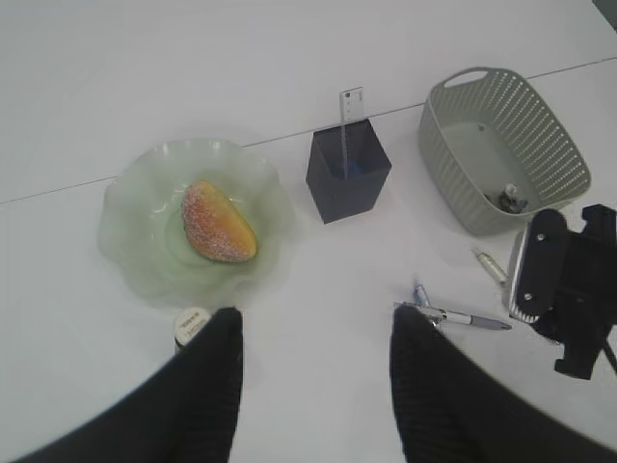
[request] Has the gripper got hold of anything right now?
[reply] No, nothing
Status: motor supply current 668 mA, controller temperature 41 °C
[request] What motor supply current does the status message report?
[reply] 668 mA
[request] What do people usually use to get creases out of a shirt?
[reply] A clothes iron
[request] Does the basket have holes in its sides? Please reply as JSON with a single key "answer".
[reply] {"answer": "yes"}
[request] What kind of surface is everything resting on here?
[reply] A plain white tabletop
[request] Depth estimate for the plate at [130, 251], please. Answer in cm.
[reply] about 55.0 cm
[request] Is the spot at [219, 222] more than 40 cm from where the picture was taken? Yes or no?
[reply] yes
